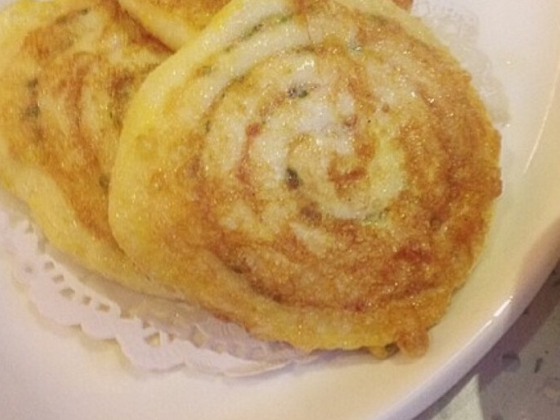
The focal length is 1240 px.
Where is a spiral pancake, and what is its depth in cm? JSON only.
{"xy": [310, 172], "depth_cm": 31.7}
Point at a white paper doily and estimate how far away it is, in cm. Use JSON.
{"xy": [127, 310], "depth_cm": 32.2}
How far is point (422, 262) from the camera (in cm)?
31.3
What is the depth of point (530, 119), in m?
0.340
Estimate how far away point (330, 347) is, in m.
0.307
